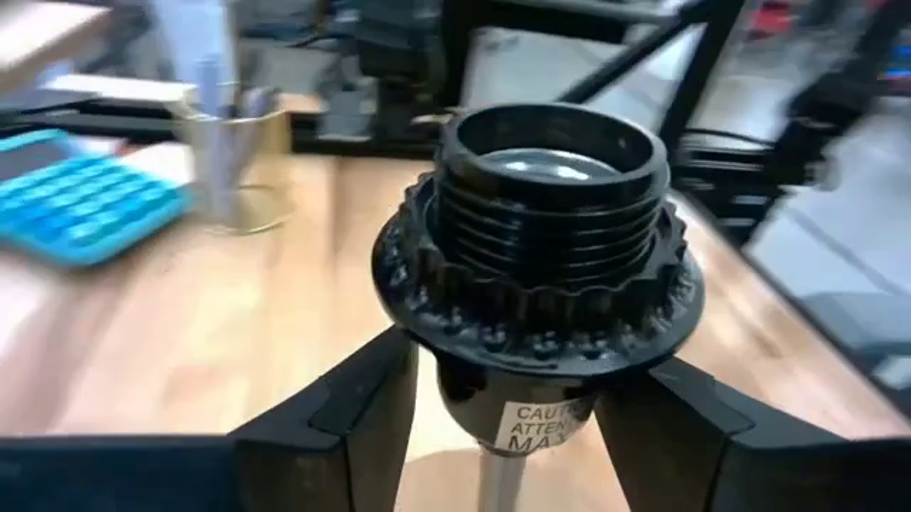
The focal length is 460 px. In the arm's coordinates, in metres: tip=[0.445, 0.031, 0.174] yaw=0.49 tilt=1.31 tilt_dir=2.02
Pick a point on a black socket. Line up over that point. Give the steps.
Black socket: pixel (548, 214)
Spot straight below the gripper: (502, 340)
Error right in the image ≈ -0.005 m, after correcting for the viewing angle (in raw pixels, the point is right of the landing spot)
Error up in the image ≈ -0.021 m, after correcting for the viewing angle (in raw pixels, the point is above the landing spot)
Image right, in the arm's axes = (cos(yaw), sin(yaw)) = (cos(0.49), sin(0.49)) = (0.882, 0.471)
Image up, in the arm's axes = (-sin(yaw), cos(yaw)) = (-0.471, 0.882)
Move = error right · image right + error up · image up = -0.005 · (0.882, 0.471) + (-0.021) · (-0.471, 0.882) = (0.005, -0.021) m
New position = tip + move = (0.445, 0.031) + (0.005, -0.021) = (0.450, 0.010) m
Distance to move = √(0.005² + (-0.021)²) = 0.022 m
Already lined up (within 0.02 m)? 0.022 ≥ 0.02, so no
